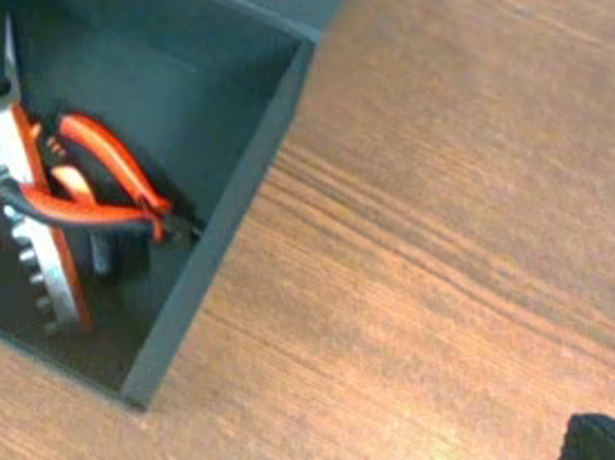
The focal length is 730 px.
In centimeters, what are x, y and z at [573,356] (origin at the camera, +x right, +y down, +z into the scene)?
(13.3, 6.4, 39.6)

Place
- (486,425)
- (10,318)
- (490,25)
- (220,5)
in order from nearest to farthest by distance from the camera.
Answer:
1. (220,5)
2. (10,318)
3. (486,425)
4. (490,25)

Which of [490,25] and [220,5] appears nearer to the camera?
[220,5]

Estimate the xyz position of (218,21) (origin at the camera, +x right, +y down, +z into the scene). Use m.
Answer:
(-0.044, -0.102, 0.346)

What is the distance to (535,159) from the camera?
0.42 meters

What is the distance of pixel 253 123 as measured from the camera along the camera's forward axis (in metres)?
0.40

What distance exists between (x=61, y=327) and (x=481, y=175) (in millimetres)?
240

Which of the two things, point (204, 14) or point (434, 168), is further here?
point (434, 168)

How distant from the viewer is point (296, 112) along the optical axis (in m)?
0.41

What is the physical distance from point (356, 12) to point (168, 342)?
0.744 feet

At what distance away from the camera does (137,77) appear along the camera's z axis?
0.40 metres

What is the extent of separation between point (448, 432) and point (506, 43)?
22.5 centimetres

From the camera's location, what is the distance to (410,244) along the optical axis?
39.9 centimetres

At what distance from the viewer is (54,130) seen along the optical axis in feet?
1.25

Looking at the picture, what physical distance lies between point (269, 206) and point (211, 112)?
0.06 m

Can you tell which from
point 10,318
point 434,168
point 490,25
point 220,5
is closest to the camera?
point 220,5

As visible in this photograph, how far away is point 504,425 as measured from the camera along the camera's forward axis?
382mm

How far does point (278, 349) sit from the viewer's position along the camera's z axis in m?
0.37

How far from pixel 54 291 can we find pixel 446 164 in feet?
0.72

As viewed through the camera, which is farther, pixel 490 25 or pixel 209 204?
pixel 490 25

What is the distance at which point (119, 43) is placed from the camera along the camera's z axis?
0.40m

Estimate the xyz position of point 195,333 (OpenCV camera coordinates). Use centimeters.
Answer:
(-5.8, 5.3, 36.9)

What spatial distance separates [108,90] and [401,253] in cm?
18.4
